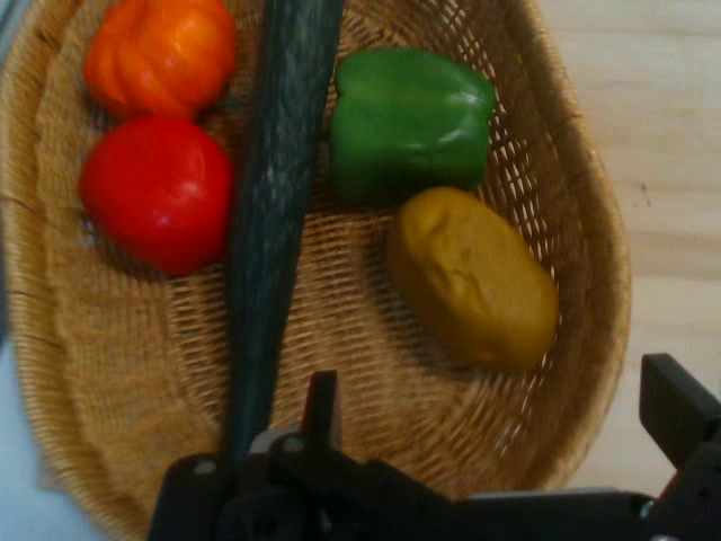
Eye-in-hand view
(1) Please work out how wide the brownish potato is. Round it.
Solution: Roughly 6 cm
(2) What is the depth value of the red tomato? Round it.
Solution: Roughly 32 cm
(3) Give the depth of the green bell pepper relative to the camera. Round it.
Solution: Roughly 32 cm
(4) how long the brownish potato in real life
Round it.
Solution: Roughly 9 cm
